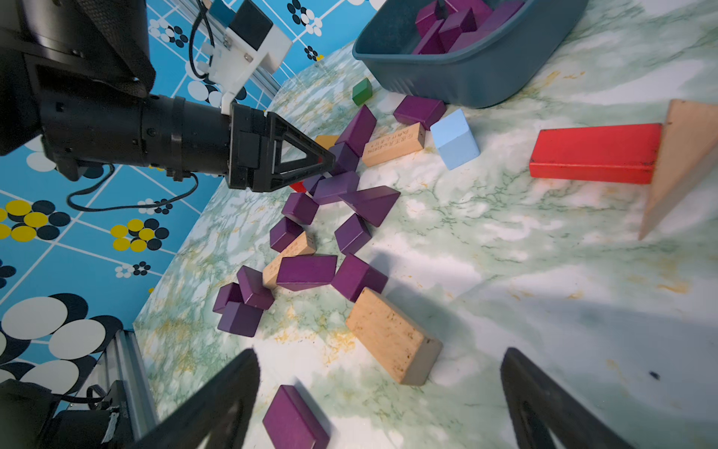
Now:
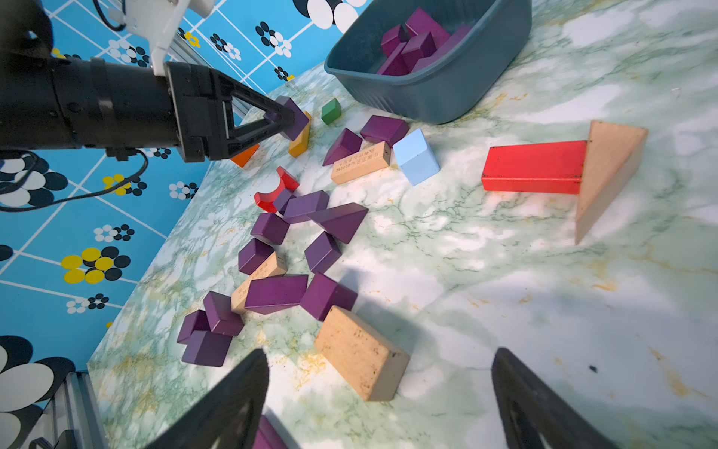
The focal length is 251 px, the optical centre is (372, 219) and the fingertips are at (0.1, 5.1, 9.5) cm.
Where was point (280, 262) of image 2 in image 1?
[310, 241]
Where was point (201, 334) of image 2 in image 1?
[235, 305]
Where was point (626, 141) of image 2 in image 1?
[715, 124]
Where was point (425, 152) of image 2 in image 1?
[465, 135]
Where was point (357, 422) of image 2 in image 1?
[386, 403]
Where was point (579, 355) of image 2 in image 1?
[635, 359]
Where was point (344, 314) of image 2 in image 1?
[376, 296]
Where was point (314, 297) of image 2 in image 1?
[345, 277]
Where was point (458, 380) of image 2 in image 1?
[494, 372]
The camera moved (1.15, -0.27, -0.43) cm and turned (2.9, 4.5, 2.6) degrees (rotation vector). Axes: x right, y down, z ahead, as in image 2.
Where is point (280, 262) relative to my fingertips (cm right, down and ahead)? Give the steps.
Match in image 1: (310, 241)
Lens distortion: small, but non-square pixels can throw off triangulation
Depth by eye ≈ 28.0 cm
Right of the camera ≈ -10.3 cm
Down from the camera ≈ 4.4 cm
Offset = (right, down, depth) - fingertips = (-10.3, 4.4, 28.0) - (0.1, 5.1, 9.5) = (-10.4, -0.7, 18.5) cm
Between the fingers? no
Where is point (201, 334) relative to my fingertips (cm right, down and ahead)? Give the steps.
Match in image 1: (235, 305)
Lens distortion: small
Without the rotation = (235, 305) rotated by (-2.9, -4.5, -2.6) degrees = (210, 331)
Shift in x = 210 - 201 = 9 px, too small to triangulate
Depth by eye ≈ 26.1 cm
Right of the camera ≈ -17.9 cm
Down from the camera ≈ 11.2 cm
Offset = (right, down, depth) - fingertips = (-17.9, 11.2, 26.1) - (0.1, 5.1, 9.5) = (-18.0, 6.1, 16.6) cm
Between the fingers? no
